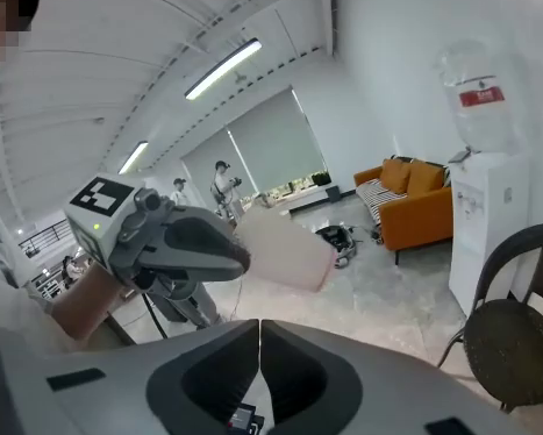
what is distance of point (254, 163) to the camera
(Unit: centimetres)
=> That's 411.3cm.
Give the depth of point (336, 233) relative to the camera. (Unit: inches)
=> 80.4in or so.
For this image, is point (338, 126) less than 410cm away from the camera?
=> Yep.
